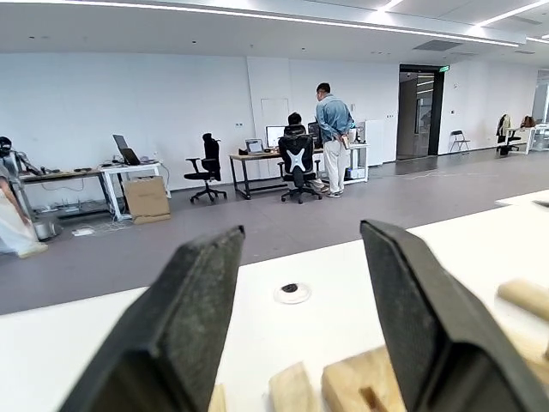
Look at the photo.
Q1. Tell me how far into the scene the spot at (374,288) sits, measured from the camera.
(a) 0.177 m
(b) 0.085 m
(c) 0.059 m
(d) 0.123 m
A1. b

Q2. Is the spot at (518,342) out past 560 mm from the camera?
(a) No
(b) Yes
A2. a

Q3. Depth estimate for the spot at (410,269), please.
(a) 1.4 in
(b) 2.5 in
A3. b

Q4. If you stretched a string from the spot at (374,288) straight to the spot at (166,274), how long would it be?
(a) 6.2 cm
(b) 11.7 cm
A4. a

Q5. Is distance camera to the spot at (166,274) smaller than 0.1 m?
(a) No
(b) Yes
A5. b

